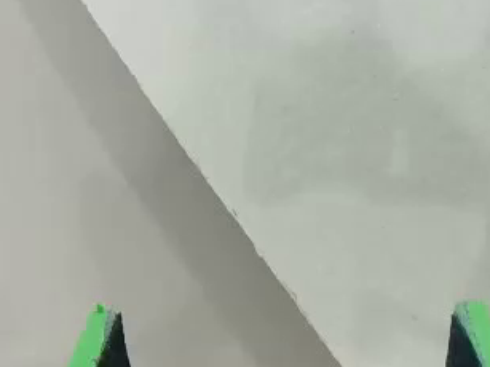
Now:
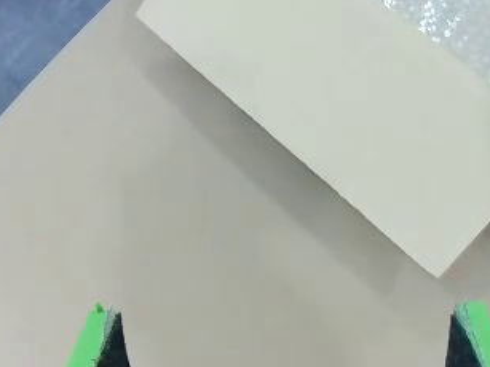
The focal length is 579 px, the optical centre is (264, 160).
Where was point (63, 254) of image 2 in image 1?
out of view
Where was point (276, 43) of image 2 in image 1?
out of view
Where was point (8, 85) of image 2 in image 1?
out of view
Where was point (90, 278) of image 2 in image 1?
out of view
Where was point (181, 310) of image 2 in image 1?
out of view
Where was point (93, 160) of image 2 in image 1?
out of view
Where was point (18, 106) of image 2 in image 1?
out of view
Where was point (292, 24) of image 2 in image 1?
out of view
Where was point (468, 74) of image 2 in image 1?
out of view
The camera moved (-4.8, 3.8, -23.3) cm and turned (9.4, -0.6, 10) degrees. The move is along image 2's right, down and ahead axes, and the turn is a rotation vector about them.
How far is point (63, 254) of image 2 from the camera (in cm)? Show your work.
In image 1: out of view, so can't triangulate
Estimated depth ≈ 49.5 cm
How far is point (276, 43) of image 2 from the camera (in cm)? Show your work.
In image 1: out of view, so can't triangulate
Estimated depth ≈ 42.9 cm
